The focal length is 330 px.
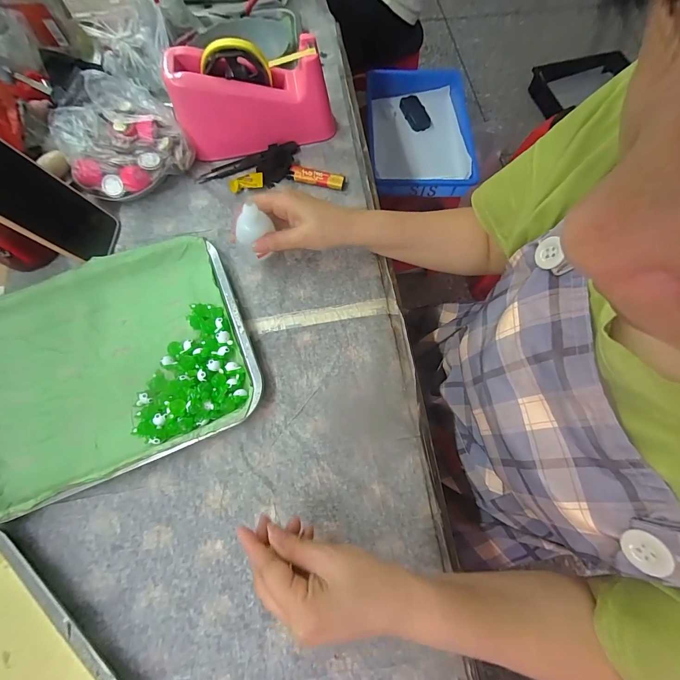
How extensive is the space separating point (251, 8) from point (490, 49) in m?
1.490

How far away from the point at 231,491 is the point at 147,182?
15.20 inches

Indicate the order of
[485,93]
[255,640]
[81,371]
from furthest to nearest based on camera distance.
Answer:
[485,93], [81,371], [255,640]

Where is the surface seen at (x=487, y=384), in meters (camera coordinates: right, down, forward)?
(0.132, 0.039, 0.297)

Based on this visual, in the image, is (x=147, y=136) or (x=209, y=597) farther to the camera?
(x=147, y=136)

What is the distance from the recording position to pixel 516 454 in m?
0.274

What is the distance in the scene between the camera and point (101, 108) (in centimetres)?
41.6

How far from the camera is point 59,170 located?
42.3 cm

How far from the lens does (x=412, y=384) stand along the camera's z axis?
375mm

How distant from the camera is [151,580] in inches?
12.39

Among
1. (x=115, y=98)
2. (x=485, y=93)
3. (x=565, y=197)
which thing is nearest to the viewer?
(x=565, y=197)

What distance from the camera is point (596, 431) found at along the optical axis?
21.3 cm

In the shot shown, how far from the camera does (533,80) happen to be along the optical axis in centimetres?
143.2

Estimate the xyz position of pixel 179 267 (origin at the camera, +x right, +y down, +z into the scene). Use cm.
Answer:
(-19.8, -8.9, 41.0)

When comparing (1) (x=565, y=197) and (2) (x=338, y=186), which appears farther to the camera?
(2) (x=338, y=186)

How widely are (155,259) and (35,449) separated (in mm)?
239

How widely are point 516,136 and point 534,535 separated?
1610mm

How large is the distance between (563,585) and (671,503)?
0.147m

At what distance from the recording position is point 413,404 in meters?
0.366

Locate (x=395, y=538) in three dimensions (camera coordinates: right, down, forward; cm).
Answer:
(5.4, 19.2, 32.3)

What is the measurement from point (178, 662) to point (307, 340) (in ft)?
1.041

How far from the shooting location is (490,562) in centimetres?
43.5

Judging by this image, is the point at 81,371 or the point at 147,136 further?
the point at 147,136
